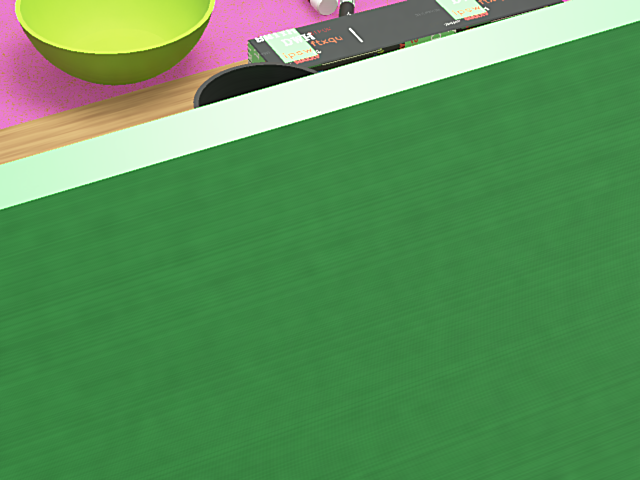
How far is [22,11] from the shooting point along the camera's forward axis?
151.8cm

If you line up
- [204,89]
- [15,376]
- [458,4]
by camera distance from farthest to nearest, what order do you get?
[458,4] → [204,89] → [15,376]

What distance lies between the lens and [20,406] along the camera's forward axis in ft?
2.196

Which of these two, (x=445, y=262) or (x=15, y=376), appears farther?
(x=445, y=262)

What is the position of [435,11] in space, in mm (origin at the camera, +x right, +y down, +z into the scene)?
(75, -149, 1512)

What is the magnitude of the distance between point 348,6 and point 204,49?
104mm

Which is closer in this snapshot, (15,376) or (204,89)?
(15,376)

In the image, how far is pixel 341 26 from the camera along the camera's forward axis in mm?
1498

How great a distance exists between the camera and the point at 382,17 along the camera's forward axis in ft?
4.943

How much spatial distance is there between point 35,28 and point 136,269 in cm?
89.1

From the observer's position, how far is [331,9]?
159.0 centimetres

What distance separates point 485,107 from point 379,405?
0.108 meters

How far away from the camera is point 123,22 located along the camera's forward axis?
1572 mm

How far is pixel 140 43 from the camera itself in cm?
155.7

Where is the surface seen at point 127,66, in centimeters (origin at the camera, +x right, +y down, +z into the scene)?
(-12.2, -11.0, 147.8)

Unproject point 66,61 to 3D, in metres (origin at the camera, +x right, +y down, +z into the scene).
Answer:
(-0.162, -0.114, 1.483)

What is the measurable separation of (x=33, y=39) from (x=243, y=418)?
0.812 m

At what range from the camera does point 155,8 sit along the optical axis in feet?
5.150

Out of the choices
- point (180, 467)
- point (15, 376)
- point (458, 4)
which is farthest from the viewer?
point (458, 4)

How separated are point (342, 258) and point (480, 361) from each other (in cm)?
7.8

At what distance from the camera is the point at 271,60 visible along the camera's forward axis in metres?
1.465

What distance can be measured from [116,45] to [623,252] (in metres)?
0.841
